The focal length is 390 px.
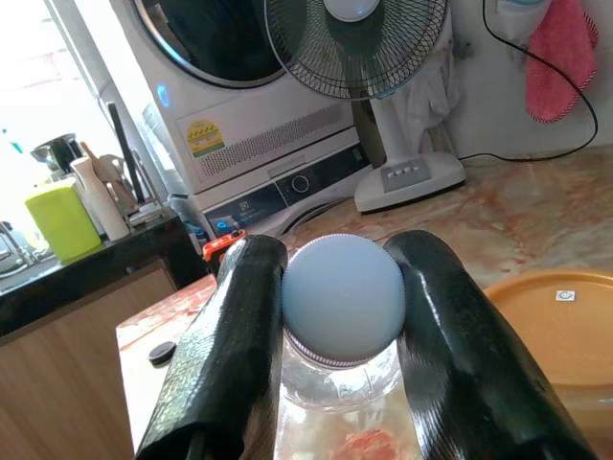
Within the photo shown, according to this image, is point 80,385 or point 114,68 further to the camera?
point 114,68

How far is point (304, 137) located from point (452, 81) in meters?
0.430

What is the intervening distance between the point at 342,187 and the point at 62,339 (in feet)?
2.870

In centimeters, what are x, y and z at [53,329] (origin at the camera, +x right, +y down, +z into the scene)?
(-66.9, 26.3, 99.7)

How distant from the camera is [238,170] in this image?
107.0cm

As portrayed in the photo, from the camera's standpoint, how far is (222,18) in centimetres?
98.4

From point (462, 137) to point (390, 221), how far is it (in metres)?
0.462

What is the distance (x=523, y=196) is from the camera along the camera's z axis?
61.0 centimetres

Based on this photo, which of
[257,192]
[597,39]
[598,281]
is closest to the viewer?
[598,281]

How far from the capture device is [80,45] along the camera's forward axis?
1.311 meters

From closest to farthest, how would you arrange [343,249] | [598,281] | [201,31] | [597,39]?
[343,249], [598,281], [597,39], [201,31]

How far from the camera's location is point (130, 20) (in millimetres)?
868

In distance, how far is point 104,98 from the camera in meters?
1.383

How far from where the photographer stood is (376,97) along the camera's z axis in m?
0.782

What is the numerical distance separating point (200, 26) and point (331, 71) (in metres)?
0.413

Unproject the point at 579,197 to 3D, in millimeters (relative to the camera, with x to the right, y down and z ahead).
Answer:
(380, -43, 537)

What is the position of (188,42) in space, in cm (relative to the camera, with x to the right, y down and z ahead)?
(-29.9, -45.7, 94.3)

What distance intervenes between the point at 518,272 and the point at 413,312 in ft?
1.336

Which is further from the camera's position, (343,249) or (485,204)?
(485,204)

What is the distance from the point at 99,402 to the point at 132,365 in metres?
0.660

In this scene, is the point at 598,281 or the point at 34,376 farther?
the point at 34,376

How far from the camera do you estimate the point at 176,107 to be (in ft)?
3.122

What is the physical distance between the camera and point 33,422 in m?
0.997
